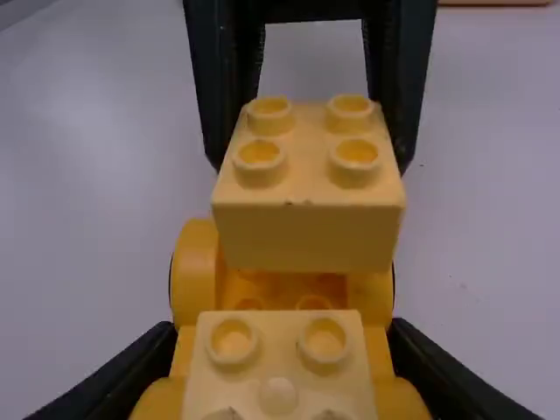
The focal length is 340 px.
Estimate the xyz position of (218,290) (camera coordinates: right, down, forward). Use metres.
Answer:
(-0.016, 0.019, 0.085)

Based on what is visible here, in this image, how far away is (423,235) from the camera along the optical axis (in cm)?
13.2

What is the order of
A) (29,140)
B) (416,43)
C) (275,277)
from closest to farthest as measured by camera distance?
(416,43), (275,277), (29,140)

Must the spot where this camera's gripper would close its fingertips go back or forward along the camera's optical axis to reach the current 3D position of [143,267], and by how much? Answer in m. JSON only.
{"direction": "forward", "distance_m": 0.030}

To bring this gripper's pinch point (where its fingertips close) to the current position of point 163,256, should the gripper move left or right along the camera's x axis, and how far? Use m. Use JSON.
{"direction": "left", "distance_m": 0.045}

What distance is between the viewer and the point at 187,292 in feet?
0.275

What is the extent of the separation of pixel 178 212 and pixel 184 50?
0.180 meters

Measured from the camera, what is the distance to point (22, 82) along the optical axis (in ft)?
0.767

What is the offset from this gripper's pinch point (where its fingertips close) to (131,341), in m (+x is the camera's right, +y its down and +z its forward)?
(-0.047, 0.005, 0.011)

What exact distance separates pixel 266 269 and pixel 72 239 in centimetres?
10.1

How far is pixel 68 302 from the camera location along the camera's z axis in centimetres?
11.6

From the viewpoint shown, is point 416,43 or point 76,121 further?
point 76,121

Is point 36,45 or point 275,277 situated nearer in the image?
point 275,277

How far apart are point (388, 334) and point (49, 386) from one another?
96 mm

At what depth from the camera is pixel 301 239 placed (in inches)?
2.55

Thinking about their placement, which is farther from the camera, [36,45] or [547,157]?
[36,45]

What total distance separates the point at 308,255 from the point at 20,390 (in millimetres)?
94

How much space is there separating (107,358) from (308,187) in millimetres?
85

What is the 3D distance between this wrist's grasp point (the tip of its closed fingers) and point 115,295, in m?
0.062

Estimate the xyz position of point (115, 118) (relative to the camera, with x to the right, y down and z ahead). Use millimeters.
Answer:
(-96, -55, 198)

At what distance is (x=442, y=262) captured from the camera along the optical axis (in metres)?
0.123

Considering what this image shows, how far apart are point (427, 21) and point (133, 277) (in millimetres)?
115

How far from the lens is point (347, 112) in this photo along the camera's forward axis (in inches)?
2.84

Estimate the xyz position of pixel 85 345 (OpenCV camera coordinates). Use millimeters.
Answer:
(-61, 41, 105)

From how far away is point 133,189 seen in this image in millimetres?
155

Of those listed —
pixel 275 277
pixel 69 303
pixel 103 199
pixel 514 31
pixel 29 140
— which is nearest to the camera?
pixel 275 277

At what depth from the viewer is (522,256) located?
12.4cm
